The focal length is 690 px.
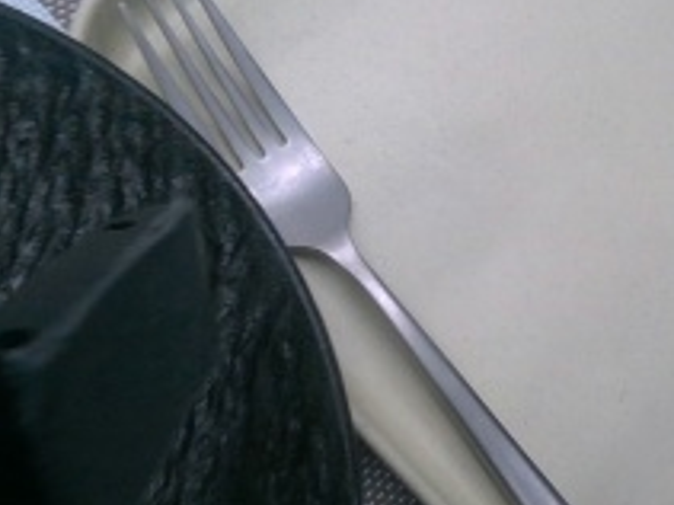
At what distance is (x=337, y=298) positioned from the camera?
0.159 m

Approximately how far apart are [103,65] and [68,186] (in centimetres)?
2.5

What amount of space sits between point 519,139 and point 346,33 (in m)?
0.052

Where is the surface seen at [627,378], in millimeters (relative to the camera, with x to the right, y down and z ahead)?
(73, 31, 162)

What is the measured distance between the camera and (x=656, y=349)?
165 millimetres

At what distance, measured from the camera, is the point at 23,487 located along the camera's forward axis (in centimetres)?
6.8

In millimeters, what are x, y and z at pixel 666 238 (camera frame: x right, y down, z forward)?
(89, -4, 176)

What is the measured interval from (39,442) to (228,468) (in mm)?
68

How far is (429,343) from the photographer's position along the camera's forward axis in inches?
6.06

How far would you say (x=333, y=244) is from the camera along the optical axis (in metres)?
0.161

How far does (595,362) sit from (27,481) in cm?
13.2

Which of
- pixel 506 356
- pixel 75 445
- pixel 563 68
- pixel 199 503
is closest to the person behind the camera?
pixel 75 445

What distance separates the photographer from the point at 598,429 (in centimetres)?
15.7

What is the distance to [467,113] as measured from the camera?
0.180m

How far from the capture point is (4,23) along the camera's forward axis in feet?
0.489

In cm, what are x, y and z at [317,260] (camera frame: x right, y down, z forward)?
(-0.4, 0.2, 16.2)

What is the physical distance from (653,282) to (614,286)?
12 millimetres

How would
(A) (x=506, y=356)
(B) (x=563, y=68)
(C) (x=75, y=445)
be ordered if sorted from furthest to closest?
(B) (x=563, y=68)
(A) (x=506, y=356)
(C) (x=75, y=445)

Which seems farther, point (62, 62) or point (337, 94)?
point (337, 94)

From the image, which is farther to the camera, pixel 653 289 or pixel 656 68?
pixel 656 68

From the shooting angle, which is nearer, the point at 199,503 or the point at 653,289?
the point at 199,503

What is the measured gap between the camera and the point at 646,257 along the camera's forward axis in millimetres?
173

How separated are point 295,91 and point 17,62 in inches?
2.27
